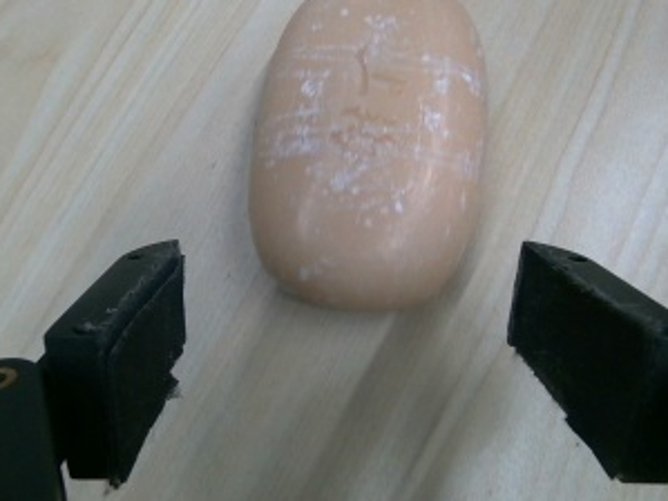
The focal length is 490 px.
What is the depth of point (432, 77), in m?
0.115
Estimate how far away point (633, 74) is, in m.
0.142
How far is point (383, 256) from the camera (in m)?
0.108
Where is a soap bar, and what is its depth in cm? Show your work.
Pixel: (374, 112)
Edge pixels: (255, 128), (479, 156)
Apparent span = √((479 − 255)² + (156 − 128)²) = 226 px
True span ≈ 5.5 cm
Distance from the camera = focal length × true span ÷ apparent span = 490 × 5.5 ÷ 226 = 11.9 cm
